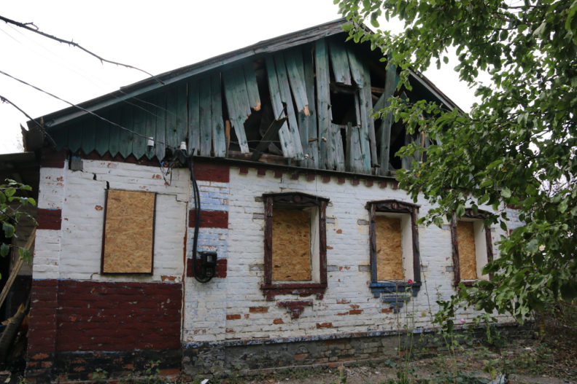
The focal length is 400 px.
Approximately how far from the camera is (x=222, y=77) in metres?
8.04

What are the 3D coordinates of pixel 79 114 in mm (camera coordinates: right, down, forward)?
(-3435, -1285, 6499)

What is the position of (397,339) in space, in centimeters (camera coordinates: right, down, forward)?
(232, 315, 846)

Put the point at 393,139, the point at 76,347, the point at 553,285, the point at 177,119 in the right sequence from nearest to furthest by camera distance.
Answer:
1. the point at 553,285
2. the point at 76,347
3. the point at 177,119
4. the point at 393,139

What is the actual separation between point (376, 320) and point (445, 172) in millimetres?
4974

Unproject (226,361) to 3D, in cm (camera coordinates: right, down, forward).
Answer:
(-110, 299, 699)

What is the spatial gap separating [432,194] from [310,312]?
4.20 m

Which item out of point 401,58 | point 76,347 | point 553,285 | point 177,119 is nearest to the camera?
point 553,285

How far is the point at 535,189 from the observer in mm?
3186

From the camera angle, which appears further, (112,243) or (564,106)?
(112,243)

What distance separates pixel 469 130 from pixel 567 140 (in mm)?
841

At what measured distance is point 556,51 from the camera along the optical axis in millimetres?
3304

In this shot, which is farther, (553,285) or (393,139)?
(393,139)

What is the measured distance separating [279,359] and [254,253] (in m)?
2.00

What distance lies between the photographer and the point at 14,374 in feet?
21.3

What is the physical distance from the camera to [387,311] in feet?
27.8

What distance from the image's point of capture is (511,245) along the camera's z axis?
9.64ft

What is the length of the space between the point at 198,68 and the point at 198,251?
341 cm

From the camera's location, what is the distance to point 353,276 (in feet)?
27.1

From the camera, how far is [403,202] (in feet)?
29.6

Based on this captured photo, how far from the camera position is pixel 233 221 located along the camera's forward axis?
750 cm

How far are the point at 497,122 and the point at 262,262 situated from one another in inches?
195

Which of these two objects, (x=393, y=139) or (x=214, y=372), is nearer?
(x=214, y=372)
